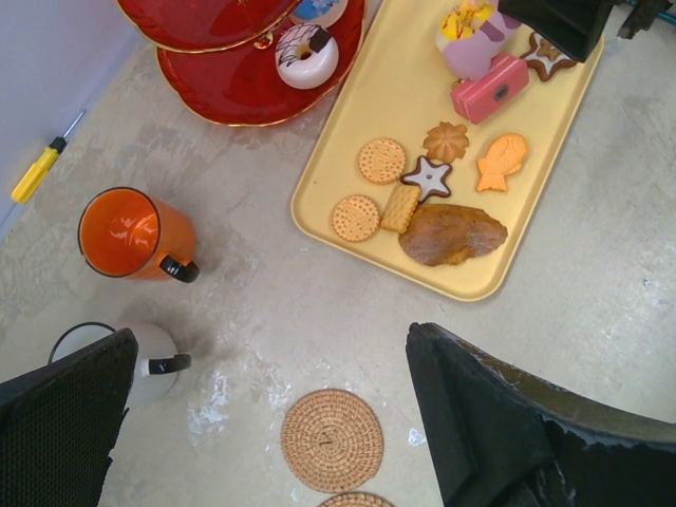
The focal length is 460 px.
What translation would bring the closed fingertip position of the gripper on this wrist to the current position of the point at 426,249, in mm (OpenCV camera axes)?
(102, -30, 292)

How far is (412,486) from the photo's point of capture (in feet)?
1.414

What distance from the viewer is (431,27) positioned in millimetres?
488

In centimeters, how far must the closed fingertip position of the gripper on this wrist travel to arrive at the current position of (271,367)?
33.3

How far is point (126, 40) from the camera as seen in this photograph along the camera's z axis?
1.771 ft

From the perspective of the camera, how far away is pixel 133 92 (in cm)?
52.8

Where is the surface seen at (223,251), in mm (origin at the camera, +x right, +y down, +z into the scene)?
(-125, -2, 487)

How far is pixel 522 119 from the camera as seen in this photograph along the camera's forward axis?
46.2 centimetres

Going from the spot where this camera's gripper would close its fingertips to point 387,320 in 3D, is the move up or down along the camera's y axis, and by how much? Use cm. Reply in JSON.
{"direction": "down", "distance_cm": 4.0}

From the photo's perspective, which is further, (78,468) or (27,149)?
(27,149)

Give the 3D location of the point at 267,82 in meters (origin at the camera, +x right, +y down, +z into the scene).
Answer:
(-0.077, -0.185, 0.489)

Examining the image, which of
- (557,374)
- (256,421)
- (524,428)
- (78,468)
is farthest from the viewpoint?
(256,421)

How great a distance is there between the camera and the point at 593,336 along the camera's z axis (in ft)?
1.411

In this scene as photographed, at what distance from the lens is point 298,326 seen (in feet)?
1.527

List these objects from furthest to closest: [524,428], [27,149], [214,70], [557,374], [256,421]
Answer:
[27,149] > [214,70] > [256,421] > [557,374] > [524,428]

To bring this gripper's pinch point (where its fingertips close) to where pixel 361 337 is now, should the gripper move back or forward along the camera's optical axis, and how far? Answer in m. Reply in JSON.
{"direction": "forward", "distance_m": 0.309}

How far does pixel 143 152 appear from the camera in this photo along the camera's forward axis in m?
0.516

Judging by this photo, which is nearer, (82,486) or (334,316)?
(82,486)

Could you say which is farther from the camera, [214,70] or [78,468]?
[214,70]

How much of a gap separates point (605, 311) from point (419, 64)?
0.301m

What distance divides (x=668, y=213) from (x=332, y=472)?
1.297 ft

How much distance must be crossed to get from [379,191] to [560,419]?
16.02 inches

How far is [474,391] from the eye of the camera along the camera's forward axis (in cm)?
9.9

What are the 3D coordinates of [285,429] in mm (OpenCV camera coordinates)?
(-53, 176, 450)

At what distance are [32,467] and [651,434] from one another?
0.336 ft

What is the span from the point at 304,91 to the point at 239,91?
7.2 cm

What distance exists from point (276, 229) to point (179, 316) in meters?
0.143
